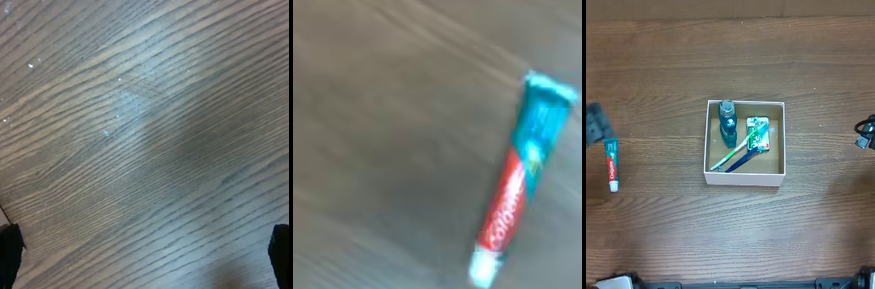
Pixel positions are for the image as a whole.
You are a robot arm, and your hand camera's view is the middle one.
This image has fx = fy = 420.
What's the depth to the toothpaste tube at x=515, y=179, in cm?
27.4 cm

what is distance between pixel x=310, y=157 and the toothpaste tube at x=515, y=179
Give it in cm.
15.0 cm

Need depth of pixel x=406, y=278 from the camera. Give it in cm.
30.4 cm

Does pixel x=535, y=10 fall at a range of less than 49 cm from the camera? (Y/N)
Y

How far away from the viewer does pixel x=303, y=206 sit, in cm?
31.5 cm

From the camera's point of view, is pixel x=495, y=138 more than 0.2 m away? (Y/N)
Y

